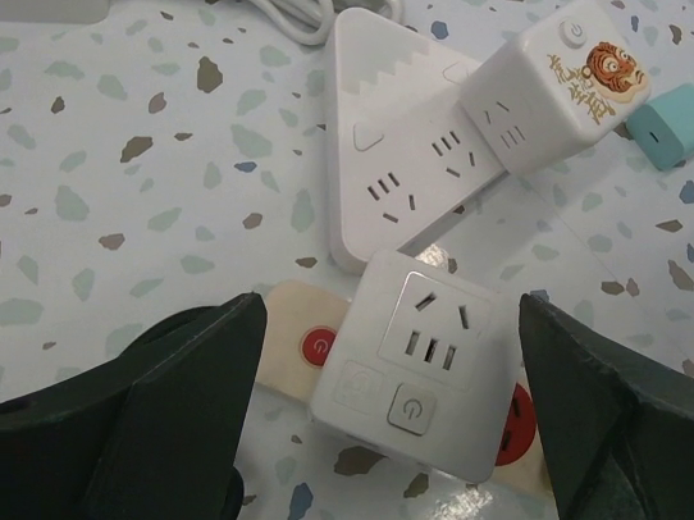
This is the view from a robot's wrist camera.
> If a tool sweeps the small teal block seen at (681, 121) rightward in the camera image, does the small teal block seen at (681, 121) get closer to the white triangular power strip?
no
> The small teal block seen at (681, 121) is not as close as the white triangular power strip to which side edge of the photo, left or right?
left
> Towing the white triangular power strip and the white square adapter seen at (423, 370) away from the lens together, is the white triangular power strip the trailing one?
no
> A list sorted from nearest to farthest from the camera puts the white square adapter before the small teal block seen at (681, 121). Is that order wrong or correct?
correct
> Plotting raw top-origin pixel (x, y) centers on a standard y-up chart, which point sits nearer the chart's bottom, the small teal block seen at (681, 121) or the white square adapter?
the small teal block
